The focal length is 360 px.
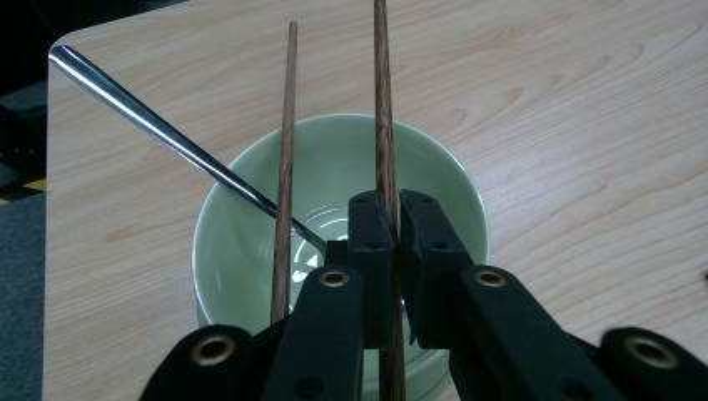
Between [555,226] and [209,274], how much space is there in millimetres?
196

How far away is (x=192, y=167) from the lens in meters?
0.252

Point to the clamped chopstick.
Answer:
[381, 117]

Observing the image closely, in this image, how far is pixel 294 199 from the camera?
198 millimetres

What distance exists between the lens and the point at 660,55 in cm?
28.8

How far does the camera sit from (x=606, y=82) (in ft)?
0.907

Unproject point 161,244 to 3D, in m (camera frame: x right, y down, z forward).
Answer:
(-0.120, 0.027, 0.224)

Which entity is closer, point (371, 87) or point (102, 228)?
point (102, 228)

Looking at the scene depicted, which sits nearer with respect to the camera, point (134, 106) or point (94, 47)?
point (134, 106)

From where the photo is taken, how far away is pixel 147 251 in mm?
222

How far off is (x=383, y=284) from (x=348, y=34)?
0.949 ft

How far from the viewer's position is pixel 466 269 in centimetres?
7.5

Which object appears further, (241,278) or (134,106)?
(241,278)

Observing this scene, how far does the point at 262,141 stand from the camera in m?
0.170

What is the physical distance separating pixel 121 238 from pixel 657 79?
0.400 m

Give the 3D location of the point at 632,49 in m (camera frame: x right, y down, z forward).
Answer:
(0.226, -0.124, 0.293)

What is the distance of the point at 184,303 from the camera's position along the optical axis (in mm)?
205

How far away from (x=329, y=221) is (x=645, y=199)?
198 mm
